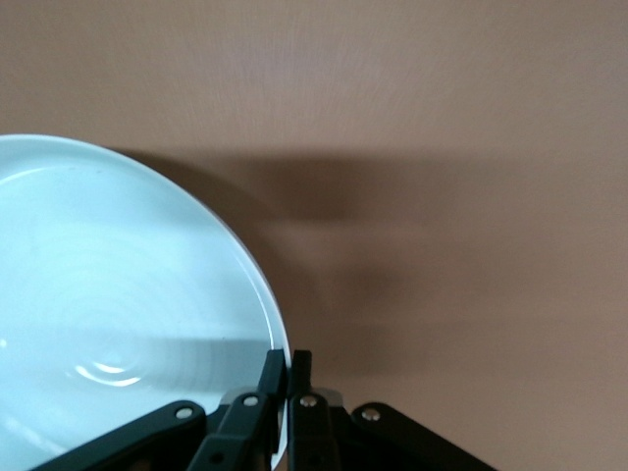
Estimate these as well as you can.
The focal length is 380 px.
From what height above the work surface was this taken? 17.1 cm
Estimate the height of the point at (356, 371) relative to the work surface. 0.0 cm
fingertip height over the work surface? 2.7 cm
